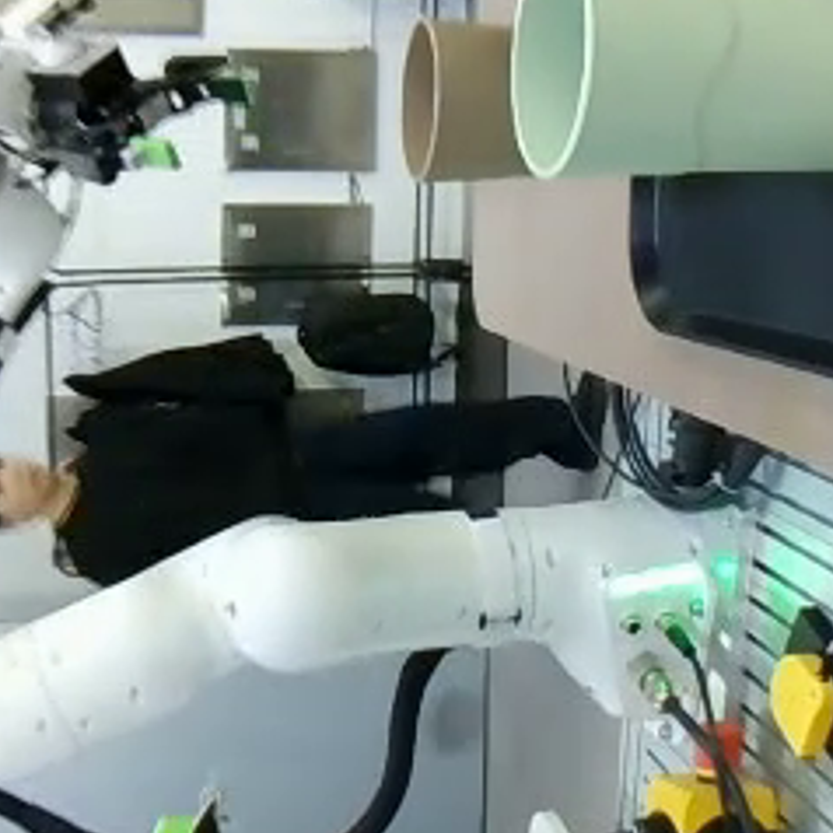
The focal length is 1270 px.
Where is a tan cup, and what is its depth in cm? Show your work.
Position in the image: (460, 64)
Opposite edges: (465, 26), (465, 180)
Apparent span = 180 - 26 = 154 px
Physical span ~ 7.7 cm
Distance from the camera = focal length * physical span / apparent span = 1270 * 7.7 / 154 = 63.5 cm
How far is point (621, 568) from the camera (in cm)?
98.0
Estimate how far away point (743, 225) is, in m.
0.64
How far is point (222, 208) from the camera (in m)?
4.15
